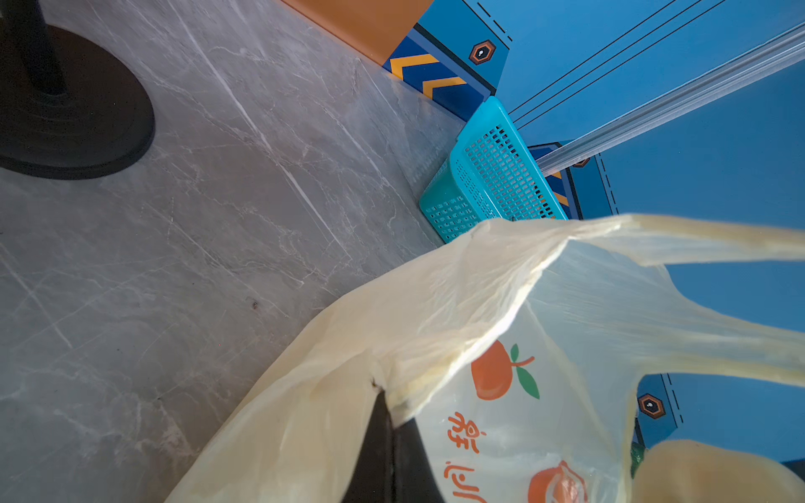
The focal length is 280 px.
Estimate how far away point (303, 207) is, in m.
0.330
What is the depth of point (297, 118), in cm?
35.7
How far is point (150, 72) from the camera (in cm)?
26.6
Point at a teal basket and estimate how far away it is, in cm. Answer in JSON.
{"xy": [487, 182], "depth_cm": 59.6}
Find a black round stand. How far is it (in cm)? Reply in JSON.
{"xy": [76, 112], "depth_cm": 21.3}
